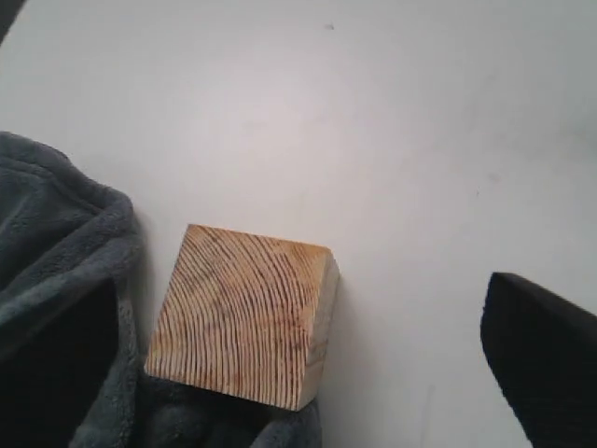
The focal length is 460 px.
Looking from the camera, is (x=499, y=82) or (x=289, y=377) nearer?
(x=289, y=377)

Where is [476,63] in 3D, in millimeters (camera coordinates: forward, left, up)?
(343, -133, 104)

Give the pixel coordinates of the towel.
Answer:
(65, 281)

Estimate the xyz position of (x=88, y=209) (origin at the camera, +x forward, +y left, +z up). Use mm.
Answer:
(330, 149, -4)

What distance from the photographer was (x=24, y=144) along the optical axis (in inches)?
12.16

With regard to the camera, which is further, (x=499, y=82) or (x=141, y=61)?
(x=141, y=61)

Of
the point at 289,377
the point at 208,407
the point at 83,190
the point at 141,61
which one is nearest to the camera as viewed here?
the point at 289,377

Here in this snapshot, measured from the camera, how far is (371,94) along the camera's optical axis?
34.9cm

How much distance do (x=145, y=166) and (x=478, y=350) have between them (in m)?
0.270

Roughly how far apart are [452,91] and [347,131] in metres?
0.081

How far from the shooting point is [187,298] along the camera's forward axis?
23.7 centimetres

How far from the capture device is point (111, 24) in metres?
0.417

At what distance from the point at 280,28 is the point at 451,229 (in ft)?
0.705

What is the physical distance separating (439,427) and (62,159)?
0.297 meters

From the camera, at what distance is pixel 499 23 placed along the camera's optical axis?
349mm

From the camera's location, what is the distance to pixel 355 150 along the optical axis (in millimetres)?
336

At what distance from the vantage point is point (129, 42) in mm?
406

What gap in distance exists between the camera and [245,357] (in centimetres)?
22.2
